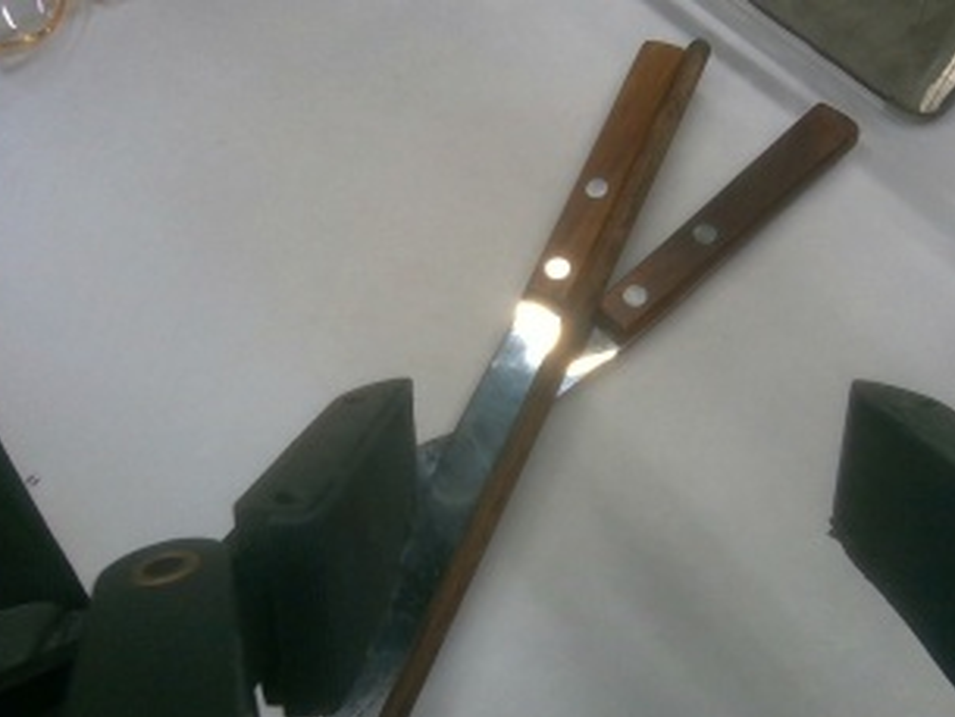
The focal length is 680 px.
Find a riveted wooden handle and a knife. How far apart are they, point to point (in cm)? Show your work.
Riveted wooden handle: at (646, 292), depth ≈ 17.1 cm
Knife: at (803, 151), depth ≈ 18.9 cm
Difference across the image ≈ 6.2 cm
Depth difference = 18.9 - 17.1 = 1.8 cm
Distance = √(difference across the image² + depth difference²) = √(6.2² + 1.8²) = 6.5 cm
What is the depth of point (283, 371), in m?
0.172
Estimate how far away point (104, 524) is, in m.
0.157
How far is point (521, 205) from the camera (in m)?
0.194
